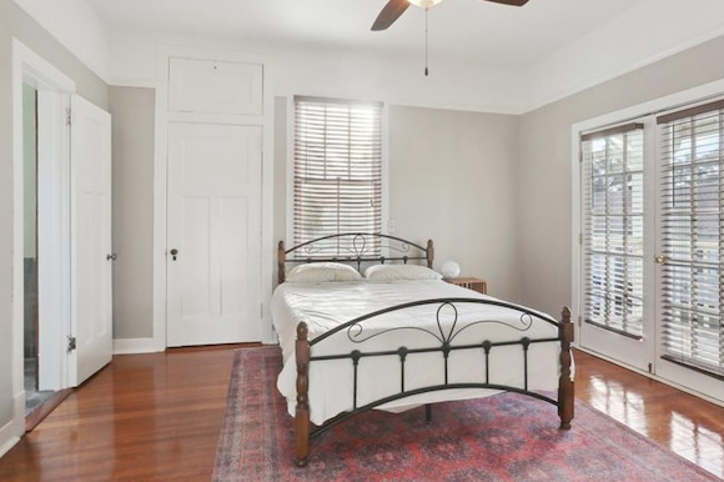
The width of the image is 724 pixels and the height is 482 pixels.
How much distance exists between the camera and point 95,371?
11.6 ft

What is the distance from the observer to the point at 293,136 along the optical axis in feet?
14.4

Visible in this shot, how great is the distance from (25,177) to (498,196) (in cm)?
468

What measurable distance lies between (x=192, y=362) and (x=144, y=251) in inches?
46.3

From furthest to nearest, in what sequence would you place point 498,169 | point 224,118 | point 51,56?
point 498,169 → point 224,118 → point 51,56

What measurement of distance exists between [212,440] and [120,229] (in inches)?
97.5

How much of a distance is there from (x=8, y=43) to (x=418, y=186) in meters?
3.55

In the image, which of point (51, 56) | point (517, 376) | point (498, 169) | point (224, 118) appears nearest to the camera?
point (517, 376)

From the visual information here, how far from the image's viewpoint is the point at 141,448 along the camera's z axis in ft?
7.75

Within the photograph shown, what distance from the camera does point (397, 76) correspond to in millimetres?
4620

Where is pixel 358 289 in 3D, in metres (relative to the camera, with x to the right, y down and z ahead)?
(-0.02, 0.41, 3.67)

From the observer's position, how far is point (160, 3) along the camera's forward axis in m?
3.50

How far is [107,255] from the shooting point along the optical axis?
381cm

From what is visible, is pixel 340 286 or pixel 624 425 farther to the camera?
pixel 340 286

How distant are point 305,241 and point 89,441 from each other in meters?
2.48

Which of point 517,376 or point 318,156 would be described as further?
point 318,156

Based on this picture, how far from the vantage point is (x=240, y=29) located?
3949 mm

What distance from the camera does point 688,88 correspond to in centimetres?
307

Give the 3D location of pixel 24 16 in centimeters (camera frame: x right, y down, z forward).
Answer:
(-204, -136, 258)

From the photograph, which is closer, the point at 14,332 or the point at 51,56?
the point at 14,332

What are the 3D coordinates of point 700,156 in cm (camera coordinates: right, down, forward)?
(240, -60, 296)

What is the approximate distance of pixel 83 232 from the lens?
3312 millimetres

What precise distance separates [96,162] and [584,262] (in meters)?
4.45
